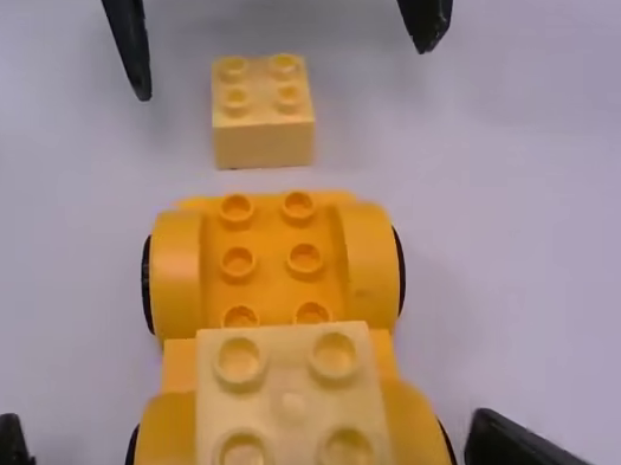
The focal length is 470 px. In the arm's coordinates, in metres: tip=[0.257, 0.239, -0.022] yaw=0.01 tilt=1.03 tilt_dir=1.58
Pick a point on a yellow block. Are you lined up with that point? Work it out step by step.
Yellow block: pixel (293, 257)
Going straight down, the gripper lands at: (247, 438)
Gap right in the image ≈ 0.011 m
Gap up in the image ≈ 0.042 m
Image right, in the arm's axes = (cos(yaw), sin(yaw)) = (cos(0.01), sin(0.01)) = (1.000, 0.010)
Image up, in the arm's axes = (-sin(yaw), cos(yaw)) = (-0.010, 1.000)
Move = gap right × image right + gap up × image up = 0.011 × (1.000, 0.010) + 0.042 × (-0.010, 1.000) = (0.011, 0.042) m
New position = tip + move = (0.257, 0.239) + (0.011, 0.042) = (0.268, 0.281) m
Distance to move = √(0.011² + 0.042²) = 0.043 m
Lined up (within 0.02 m)? 0.043 ≥ 0.02, so no
